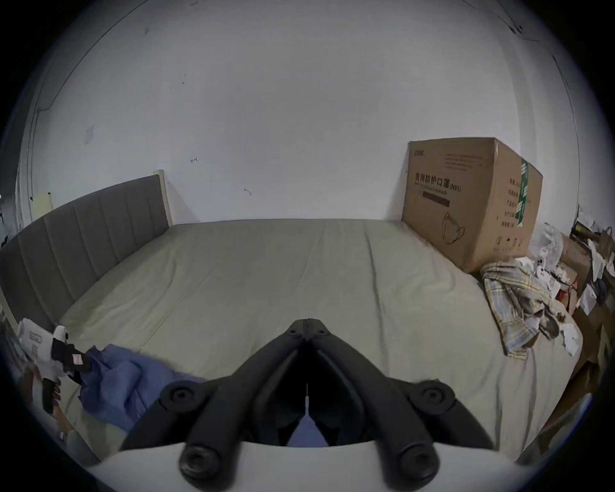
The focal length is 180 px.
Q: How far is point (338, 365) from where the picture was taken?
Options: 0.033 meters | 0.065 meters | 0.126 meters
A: 0.065 meters
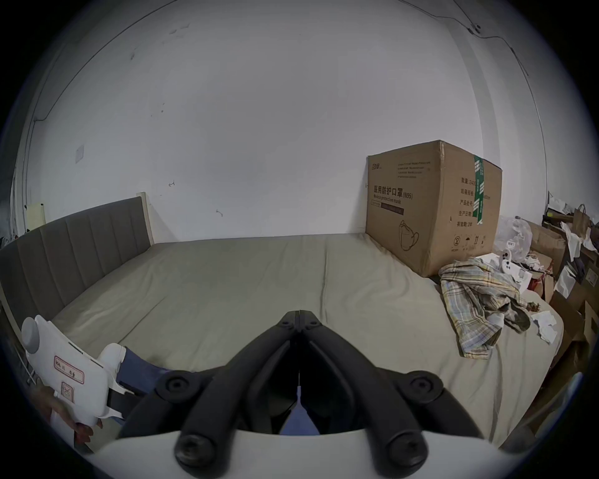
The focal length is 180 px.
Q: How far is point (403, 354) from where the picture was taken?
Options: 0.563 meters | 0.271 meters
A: 0.271 meters
